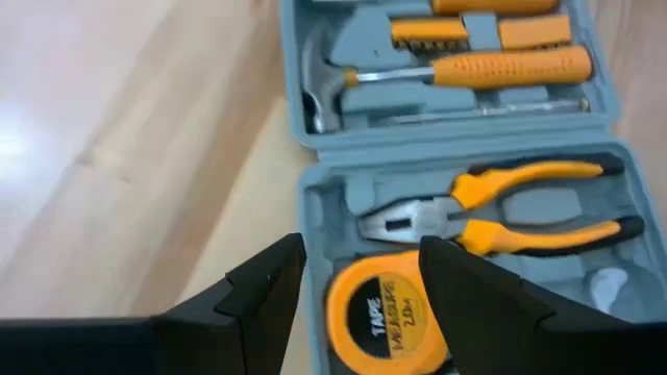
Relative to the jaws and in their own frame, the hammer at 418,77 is 4.0 centimeters right, 5.0 centimeters up and 12.3 centimeters forward.
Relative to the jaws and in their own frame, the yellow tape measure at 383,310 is 1.3 centimeters right, 5.7 centimeters down and 3.9 centimeters forward.
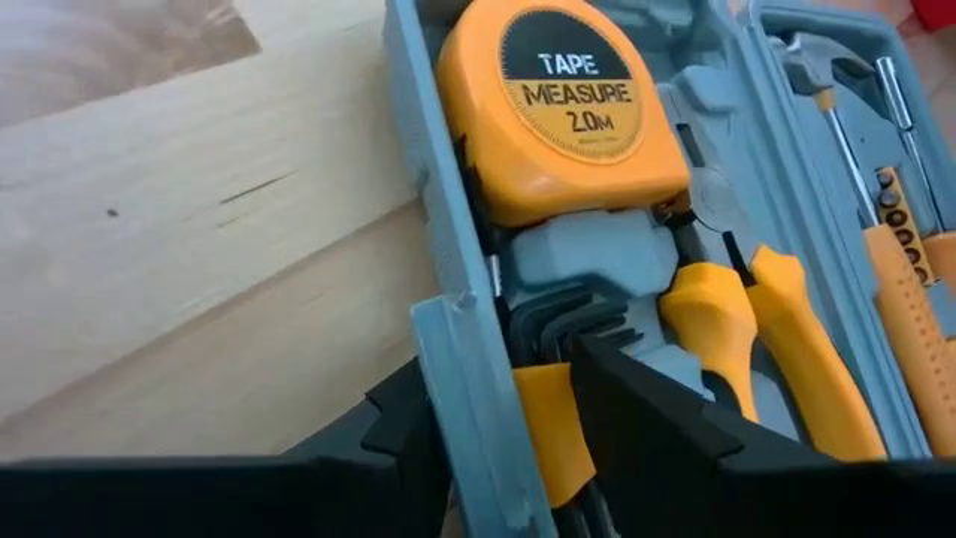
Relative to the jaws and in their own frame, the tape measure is 0.7 centimeters right, 5.3 centimeters up and 0.8 centimeters forward.
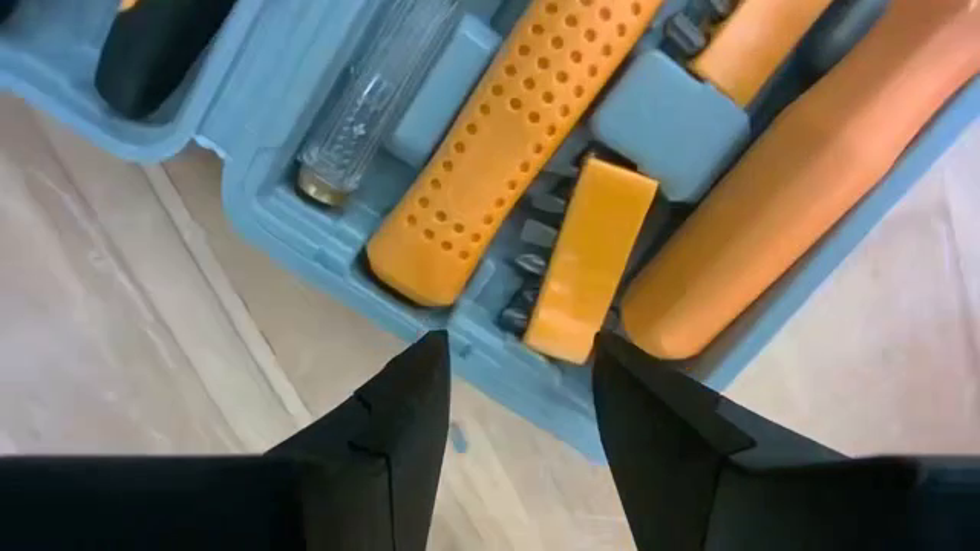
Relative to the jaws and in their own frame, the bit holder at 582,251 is 1.0 centimeters right, 2.0 centimeters up and 1.3 centimeters forward.
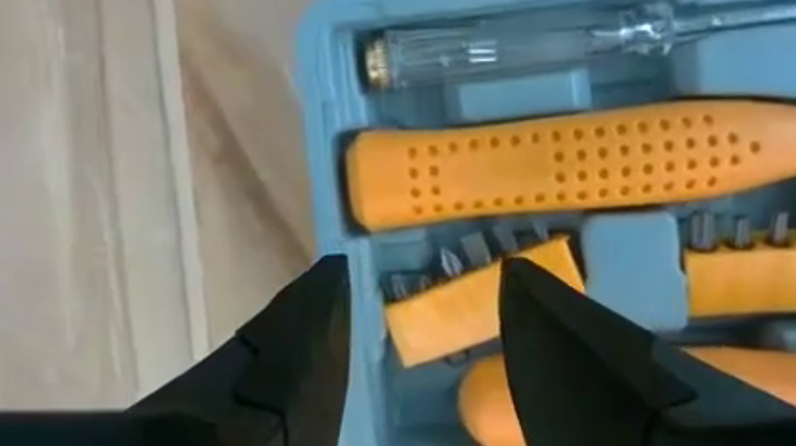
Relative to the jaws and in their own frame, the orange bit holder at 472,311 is 1.0 centimeters right, 2.5 centimeters down and 3.4 centimeters forward.
